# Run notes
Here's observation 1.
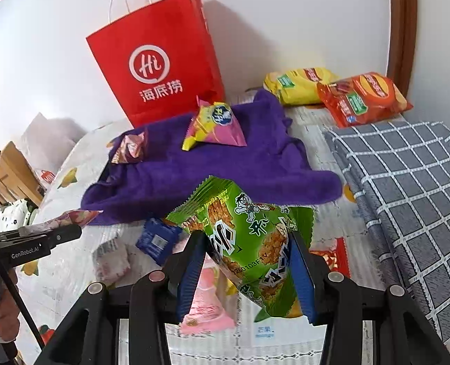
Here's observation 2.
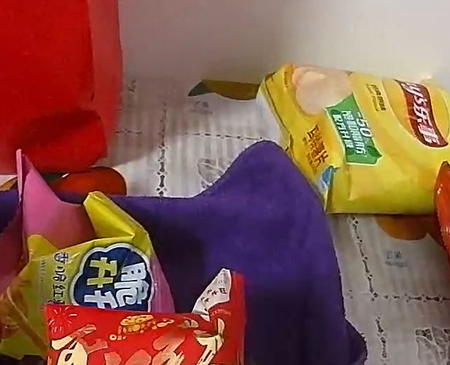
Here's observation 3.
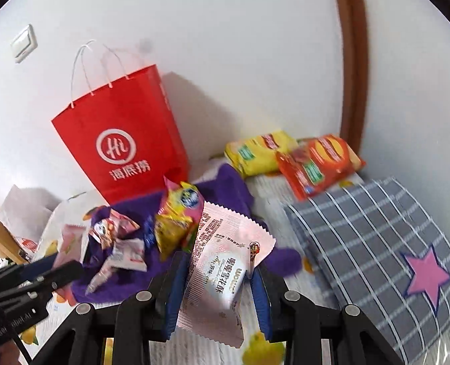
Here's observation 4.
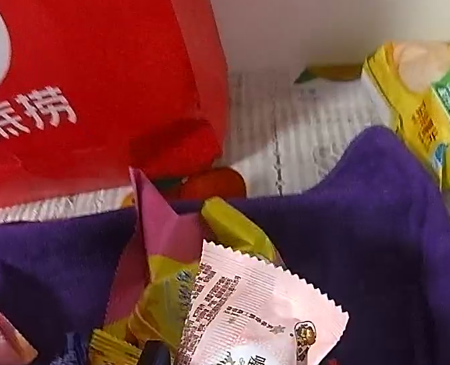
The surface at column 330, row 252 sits 20.3 cm from the camera.
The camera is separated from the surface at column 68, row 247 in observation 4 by 22.2 cm.
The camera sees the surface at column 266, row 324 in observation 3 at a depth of 6.4 cm.
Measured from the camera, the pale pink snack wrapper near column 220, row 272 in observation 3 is 9.5 cm away.
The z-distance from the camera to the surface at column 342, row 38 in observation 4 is 30.0 cm.
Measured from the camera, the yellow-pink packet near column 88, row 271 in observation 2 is 15.1 cm away.
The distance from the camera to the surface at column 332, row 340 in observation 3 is 5.6 cm.
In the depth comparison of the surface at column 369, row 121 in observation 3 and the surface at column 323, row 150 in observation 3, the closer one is the surface at column 323, row 150 in observation 3.
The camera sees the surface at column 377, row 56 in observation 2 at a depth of 33.5 cm.
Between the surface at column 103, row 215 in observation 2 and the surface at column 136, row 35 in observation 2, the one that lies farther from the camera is the surface at column 136, row 35 in observation 2.
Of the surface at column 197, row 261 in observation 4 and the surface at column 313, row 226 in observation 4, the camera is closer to the surface at column 197, row 261 in observation 4.
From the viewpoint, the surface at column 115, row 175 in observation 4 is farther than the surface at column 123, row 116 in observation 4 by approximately 4.6 cm.
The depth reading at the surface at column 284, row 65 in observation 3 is 43.0 cm.
